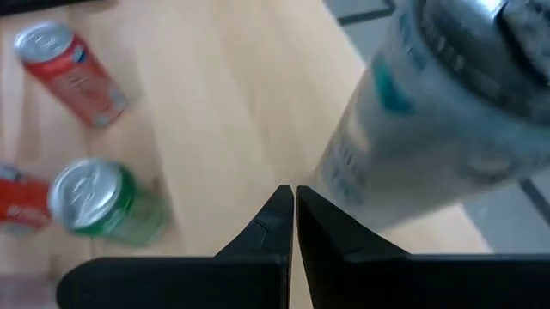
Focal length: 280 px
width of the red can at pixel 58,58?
about 0.059 meters
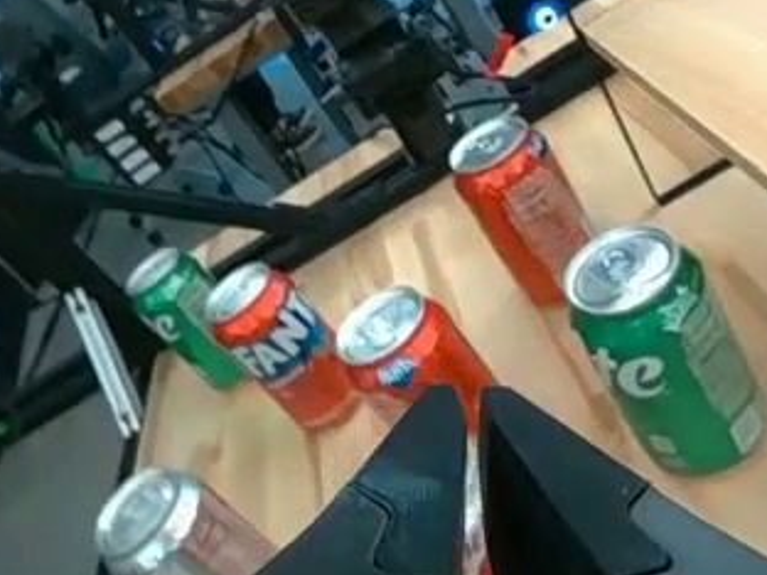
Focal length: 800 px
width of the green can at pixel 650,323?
about 0.052 meters
